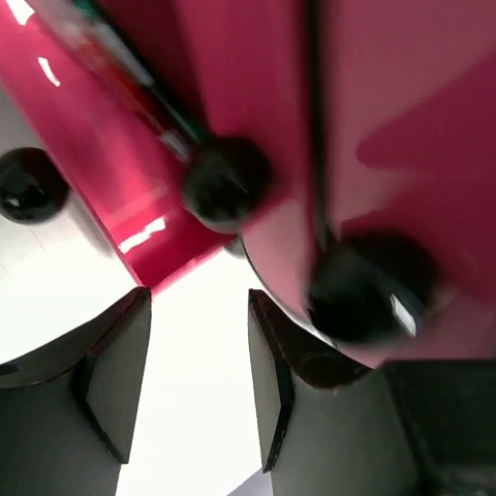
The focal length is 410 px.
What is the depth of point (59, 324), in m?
0.259
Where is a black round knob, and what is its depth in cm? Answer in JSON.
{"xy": [28, 190], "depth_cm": 15.5}
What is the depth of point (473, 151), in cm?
6.6
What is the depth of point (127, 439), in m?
0.121
